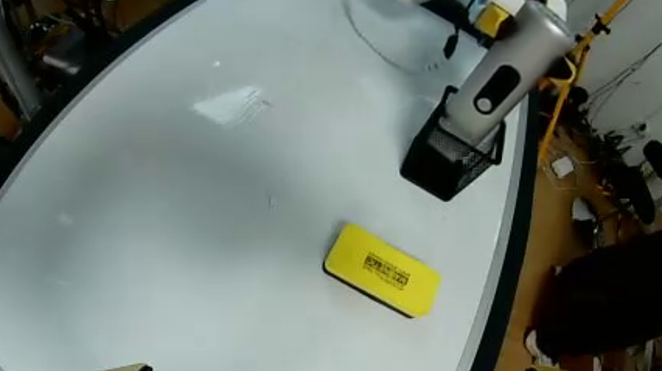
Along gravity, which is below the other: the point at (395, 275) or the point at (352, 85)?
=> The point at (352, 85).
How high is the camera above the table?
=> 30.2 cm.
